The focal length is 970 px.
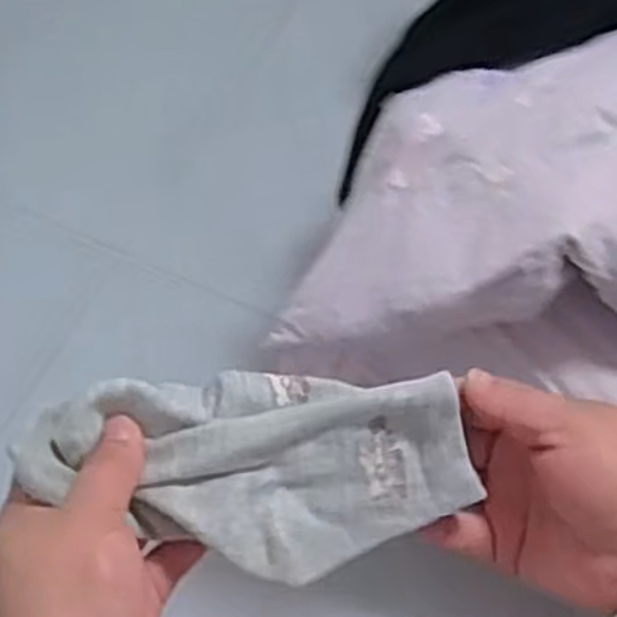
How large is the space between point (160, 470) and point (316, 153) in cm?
145.8

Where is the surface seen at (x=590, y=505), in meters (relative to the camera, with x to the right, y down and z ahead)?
(0.109, 0.076, 0.378)

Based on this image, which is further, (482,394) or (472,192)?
(472,192)

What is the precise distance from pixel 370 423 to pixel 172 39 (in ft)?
5.13

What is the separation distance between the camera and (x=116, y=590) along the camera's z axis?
12.89 inches

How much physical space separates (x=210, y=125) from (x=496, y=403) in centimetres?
148.5

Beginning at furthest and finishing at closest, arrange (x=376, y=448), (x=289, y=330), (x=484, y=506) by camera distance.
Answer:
1. (x=289, y=330)
2. (x=484, y=506)
3. (x=376, y=448)

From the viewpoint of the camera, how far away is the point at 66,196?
1.74 metres

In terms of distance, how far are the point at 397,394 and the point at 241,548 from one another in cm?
8.4

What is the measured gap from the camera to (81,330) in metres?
1.74

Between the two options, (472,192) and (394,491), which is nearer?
(394,491)

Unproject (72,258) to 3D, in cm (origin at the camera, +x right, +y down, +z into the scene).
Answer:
(-42.3, -9.0, 173.7)

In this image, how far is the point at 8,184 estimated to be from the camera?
1715mm

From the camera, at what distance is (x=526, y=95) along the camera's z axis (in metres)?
0.88

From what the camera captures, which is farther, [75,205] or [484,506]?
[75,205]

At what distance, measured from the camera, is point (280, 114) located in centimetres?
181.8

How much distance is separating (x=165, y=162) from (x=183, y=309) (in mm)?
277

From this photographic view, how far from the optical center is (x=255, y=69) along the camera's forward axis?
1845 millimetres

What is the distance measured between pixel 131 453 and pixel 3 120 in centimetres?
146.7

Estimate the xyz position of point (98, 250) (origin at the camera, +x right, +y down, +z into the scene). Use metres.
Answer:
(-0.379, -0.104, 1.743)

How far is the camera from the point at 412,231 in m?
0.84

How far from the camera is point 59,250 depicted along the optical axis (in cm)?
173.5

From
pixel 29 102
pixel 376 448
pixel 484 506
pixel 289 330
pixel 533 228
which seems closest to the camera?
pixel 376 448
